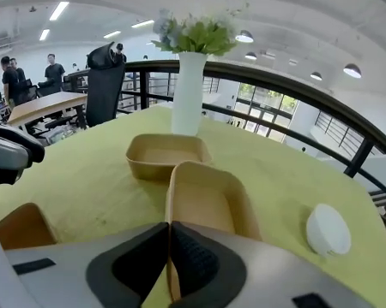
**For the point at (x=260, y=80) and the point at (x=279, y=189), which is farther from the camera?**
point at (x=260, y=80)

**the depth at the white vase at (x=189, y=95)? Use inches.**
13.9

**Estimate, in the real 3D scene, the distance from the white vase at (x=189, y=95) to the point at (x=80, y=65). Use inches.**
223.7

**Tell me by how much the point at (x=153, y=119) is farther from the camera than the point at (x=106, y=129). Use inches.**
4.7

